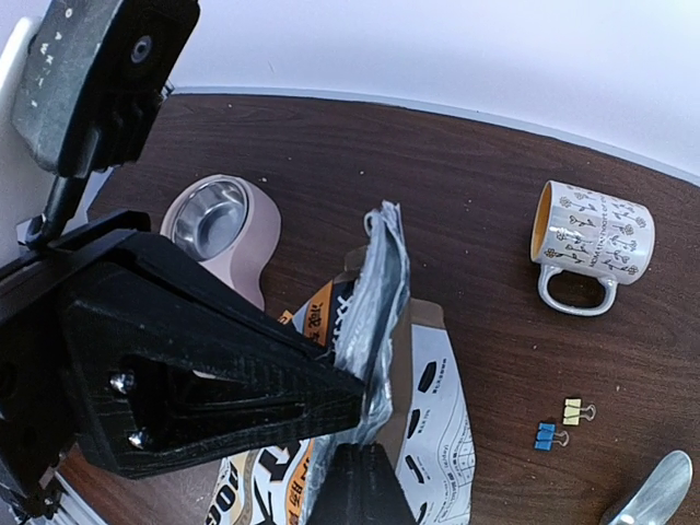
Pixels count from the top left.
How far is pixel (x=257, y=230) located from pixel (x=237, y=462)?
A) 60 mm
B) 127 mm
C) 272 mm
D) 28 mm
C
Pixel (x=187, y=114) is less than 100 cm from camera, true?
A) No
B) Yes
B
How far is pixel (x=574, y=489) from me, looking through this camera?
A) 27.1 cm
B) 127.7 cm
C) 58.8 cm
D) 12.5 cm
A
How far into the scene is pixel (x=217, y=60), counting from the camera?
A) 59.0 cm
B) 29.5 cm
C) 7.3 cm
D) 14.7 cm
A
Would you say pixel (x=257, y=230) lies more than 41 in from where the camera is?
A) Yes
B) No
B
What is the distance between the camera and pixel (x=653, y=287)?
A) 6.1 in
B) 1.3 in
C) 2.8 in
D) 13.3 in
D
